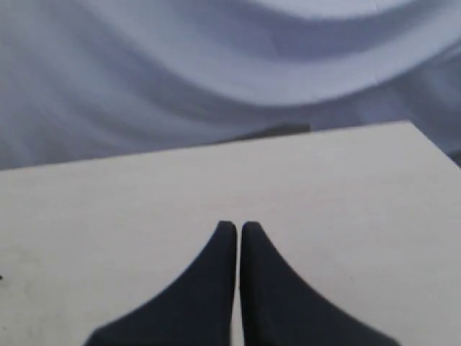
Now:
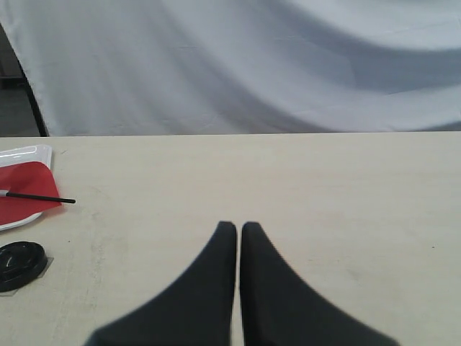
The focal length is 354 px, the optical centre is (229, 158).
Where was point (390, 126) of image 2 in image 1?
[315, 96]
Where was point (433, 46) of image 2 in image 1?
[349, 16]
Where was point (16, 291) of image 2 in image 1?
out of view
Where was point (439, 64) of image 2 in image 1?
[355, 32]
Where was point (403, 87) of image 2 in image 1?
[324, 58]
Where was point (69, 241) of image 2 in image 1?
[4, 327]
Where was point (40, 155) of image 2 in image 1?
out of view
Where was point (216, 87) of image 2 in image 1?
[139, 75]
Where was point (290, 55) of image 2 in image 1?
[212, 36]
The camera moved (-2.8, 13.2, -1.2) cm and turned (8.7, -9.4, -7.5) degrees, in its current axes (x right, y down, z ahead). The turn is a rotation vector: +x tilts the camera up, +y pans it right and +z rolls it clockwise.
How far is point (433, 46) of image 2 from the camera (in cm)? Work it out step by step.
Match in image 1: (349, 16)
Lens distortion: small
With the camera's turn undone = (349, 16) rotated by (-8.7, 9.4, 7.5) degrees = (426, 88)
Shift in y = 88 − 46 = 42 px
Pixels from centre = 88 − 158 = -70 px
Depth = (focal length × move down − pixels from centre × move ahead) / shift = (354 × 13.2 − (-70) × (-1.2)) / 42 = (4672.8 − 84) / 42 = 4588.8 / 42 = 109.3 cm
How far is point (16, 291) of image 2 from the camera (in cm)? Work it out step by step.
Match in image 1: out of view, so can't triangulate
Depth by eye ≈ 37.8 cm
